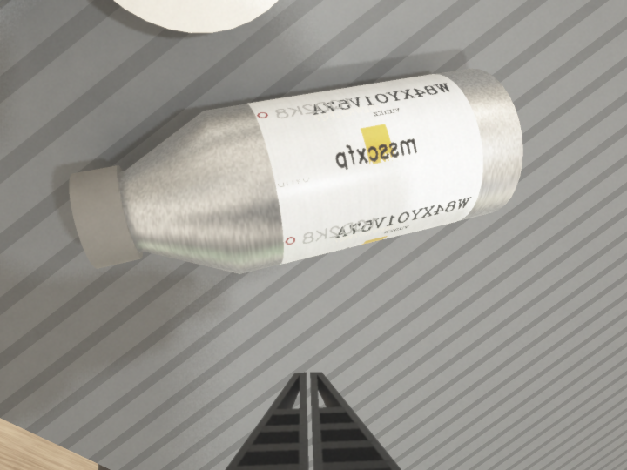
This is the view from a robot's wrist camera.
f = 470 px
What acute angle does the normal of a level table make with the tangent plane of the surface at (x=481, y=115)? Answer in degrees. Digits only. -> 48
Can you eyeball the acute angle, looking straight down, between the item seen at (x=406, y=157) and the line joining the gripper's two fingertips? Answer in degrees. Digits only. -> 3
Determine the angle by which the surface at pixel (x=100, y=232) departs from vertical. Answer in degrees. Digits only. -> 80
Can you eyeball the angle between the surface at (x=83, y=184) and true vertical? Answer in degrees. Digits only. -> 19
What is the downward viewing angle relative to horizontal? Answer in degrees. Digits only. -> 55
